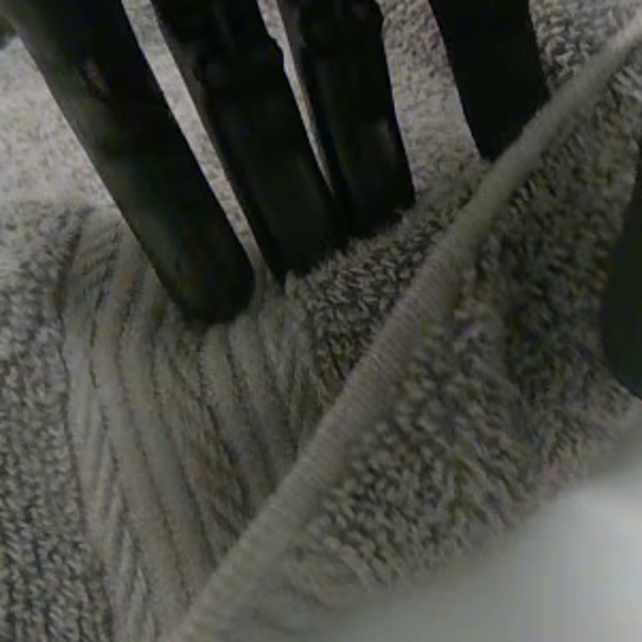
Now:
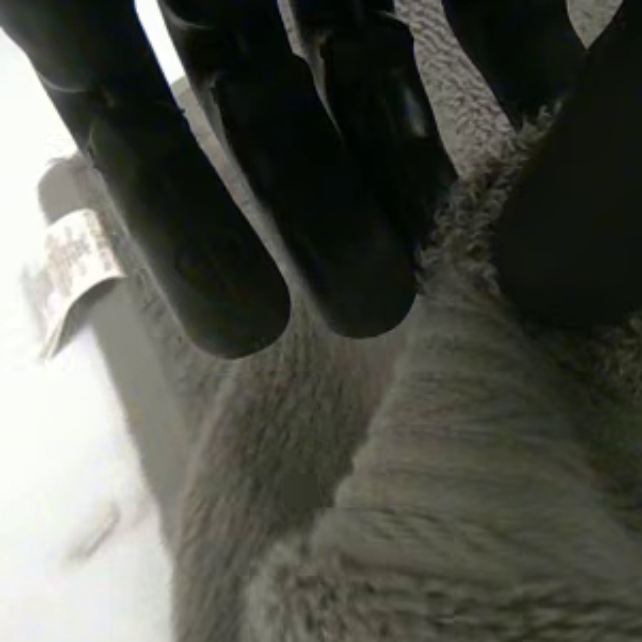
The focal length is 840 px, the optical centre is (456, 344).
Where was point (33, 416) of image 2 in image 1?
out of view
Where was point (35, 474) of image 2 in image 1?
out of view
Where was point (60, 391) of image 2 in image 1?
out of view
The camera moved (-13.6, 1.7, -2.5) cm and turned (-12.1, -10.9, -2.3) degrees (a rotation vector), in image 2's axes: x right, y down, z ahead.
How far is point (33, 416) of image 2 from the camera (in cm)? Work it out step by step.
Same point in image 1: out of view, so can't triangulate
Estimated depth: about 26.4 cm
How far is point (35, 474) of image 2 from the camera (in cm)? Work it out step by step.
Same point in image 1: out of view, so can't triangulate
Estimated depth: about 24.8 cm
